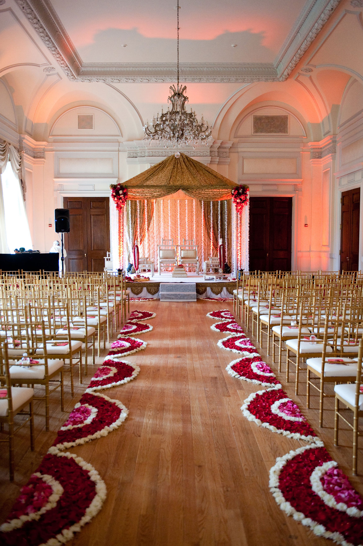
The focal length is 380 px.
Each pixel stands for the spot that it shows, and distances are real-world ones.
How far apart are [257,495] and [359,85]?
33.8 feet

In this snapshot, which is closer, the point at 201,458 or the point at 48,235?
the point at 201,458

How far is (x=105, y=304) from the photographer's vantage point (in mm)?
6211

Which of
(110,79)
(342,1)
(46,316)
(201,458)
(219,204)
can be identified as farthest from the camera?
(219,204)

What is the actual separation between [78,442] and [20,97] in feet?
34.4

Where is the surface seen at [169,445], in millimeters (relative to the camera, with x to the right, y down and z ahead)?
(-90, 1266, 2832)

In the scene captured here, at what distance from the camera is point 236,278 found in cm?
1086

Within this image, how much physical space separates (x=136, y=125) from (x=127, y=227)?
311 centimetres

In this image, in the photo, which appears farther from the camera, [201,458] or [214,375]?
[214,375]

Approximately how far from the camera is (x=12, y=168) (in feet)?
33.9

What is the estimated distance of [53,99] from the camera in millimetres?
11398

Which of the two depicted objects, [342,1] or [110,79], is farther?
[110,79]

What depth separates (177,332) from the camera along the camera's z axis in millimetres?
6219

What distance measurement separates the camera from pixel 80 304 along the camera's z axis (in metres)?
5.25

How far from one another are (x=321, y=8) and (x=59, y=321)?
703cm

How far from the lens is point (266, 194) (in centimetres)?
1218

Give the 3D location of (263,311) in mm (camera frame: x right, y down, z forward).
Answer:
(1202, 561, 5637)

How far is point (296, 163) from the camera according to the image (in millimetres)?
12125

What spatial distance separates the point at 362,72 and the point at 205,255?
20.7ft

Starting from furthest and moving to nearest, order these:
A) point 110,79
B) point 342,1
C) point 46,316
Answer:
point 110,79
point 342,1
point 46,316

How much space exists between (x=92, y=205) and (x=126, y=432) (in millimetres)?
10247

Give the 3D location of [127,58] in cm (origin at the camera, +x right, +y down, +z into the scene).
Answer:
(-132, -528, 948)

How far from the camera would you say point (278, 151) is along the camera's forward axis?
39.6ft
